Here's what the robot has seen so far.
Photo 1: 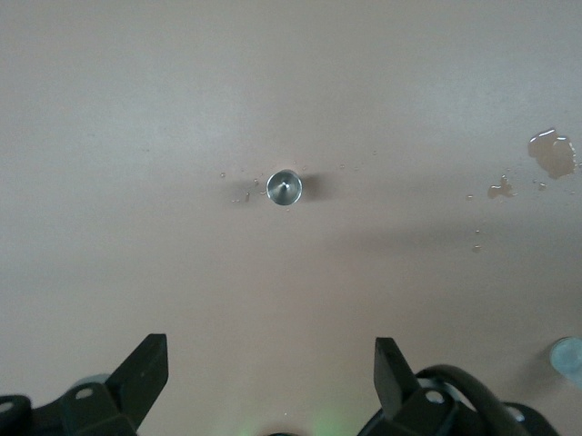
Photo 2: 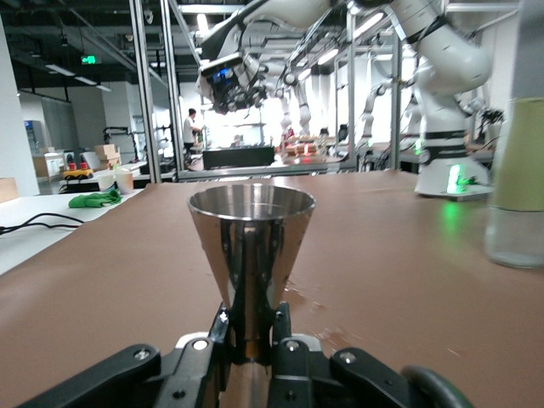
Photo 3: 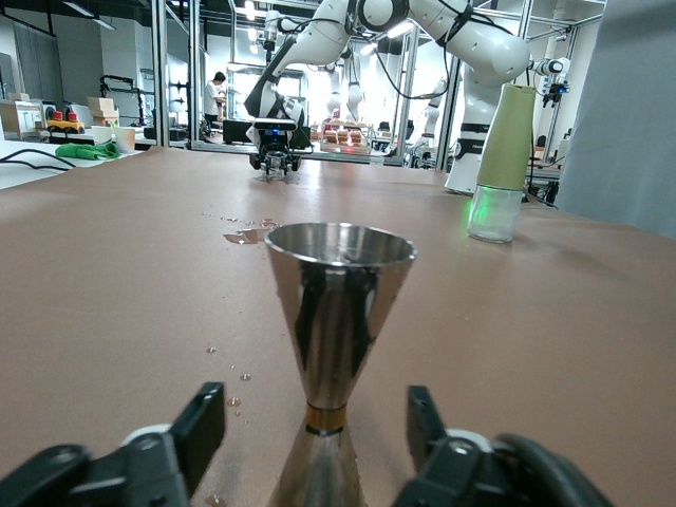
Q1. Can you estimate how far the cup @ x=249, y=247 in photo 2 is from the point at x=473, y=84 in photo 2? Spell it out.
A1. Eighty-nine centimetres.

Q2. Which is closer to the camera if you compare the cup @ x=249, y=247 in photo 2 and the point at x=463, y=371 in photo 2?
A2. The cup @ x=249, y=247 in photo 2.

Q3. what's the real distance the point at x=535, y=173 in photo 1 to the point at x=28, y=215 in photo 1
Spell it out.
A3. Eighty-seven centimetres.

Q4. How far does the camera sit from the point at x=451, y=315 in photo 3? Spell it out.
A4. Thirty-seven centimetres.

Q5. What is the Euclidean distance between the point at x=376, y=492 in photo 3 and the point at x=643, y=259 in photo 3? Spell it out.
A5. Sixty-four centimetres.

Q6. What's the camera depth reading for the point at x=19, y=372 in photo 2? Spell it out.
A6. Thirty centimetres.

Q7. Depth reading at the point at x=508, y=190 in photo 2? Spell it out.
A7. Forty-six centimetres.

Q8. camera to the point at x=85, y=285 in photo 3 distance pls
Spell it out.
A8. Thirty-five centimetres.

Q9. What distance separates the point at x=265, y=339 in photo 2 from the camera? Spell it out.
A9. Thirteen centimetres.

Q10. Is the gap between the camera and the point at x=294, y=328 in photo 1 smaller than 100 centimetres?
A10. Yes.

